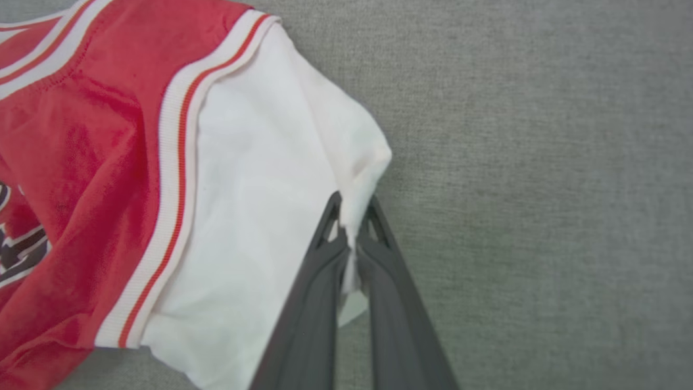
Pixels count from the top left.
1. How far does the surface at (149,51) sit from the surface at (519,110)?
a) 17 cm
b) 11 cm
a
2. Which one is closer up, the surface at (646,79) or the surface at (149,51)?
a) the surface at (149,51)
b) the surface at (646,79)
b
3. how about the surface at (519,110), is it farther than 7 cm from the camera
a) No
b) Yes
b
